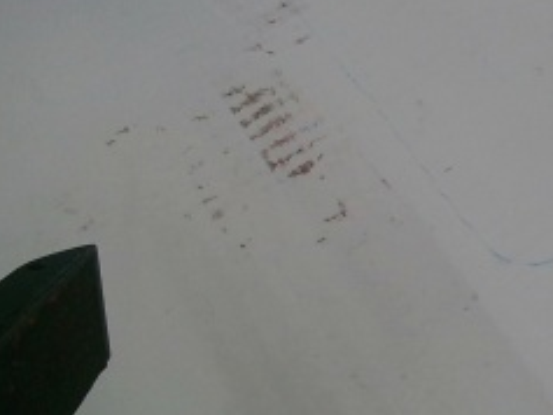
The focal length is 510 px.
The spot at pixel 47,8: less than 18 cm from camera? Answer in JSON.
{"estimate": false}
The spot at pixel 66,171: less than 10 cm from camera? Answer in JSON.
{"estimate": false}
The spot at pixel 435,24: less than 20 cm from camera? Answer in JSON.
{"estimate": false}
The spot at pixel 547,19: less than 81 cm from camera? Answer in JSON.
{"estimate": true}
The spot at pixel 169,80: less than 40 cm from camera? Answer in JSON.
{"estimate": true}
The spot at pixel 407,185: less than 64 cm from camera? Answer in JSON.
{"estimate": true}
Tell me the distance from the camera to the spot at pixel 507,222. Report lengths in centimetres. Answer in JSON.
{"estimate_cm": 27.9}
